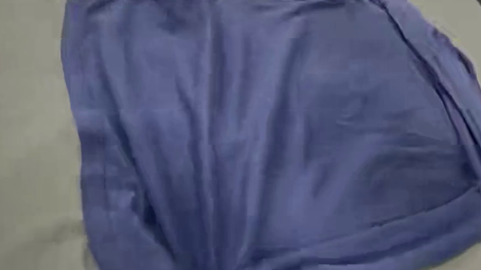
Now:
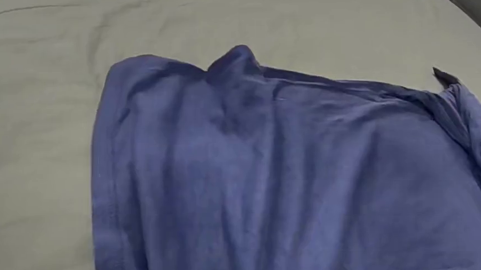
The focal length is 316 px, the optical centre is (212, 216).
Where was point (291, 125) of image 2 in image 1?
[229, 21]
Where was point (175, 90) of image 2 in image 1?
[125, 7]
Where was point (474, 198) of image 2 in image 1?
[405, 72]
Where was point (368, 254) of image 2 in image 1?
[307, 108]
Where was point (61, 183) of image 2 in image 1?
[41, 86]
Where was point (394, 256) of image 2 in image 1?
[331, 109]
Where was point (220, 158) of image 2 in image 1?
[171, 49]
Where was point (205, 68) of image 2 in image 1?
out of view
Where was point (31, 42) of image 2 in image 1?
out of view
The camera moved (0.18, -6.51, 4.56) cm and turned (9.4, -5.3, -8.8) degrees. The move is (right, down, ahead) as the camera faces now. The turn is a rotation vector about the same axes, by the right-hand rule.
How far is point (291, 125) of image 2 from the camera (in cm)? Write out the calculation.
In image 1: (229, 21)
Lens distortion: too large to triangulate
Depth by eye ≈ 26.7 cm
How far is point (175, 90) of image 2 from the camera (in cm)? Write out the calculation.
In image 1: (125, 7)
Lens distortion: too large to triangulate
Depth by eye ≈ 26.6 cm
